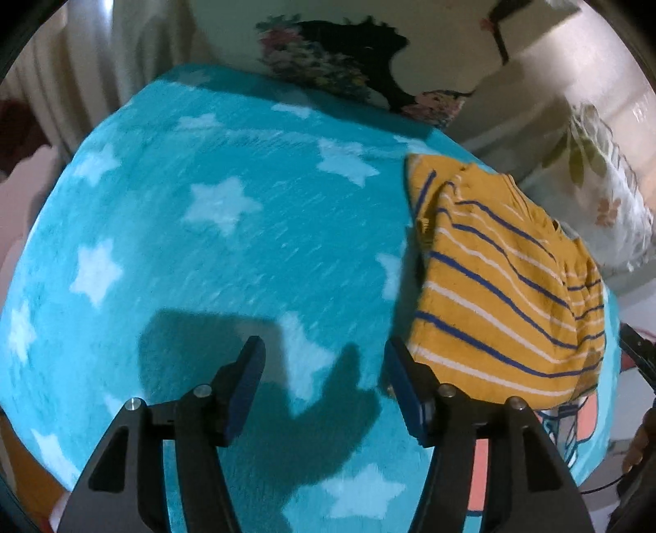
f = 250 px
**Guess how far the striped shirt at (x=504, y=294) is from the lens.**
Looks like 6.2 in.

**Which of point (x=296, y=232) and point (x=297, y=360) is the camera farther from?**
Point (x=296, y=232) is more distant.

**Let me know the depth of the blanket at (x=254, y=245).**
Roughly 6.4 in.

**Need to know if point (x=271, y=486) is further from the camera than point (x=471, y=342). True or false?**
false

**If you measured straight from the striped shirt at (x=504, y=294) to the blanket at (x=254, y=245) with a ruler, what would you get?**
~7.4 in

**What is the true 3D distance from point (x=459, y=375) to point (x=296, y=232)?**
I'd say 5.8 in.

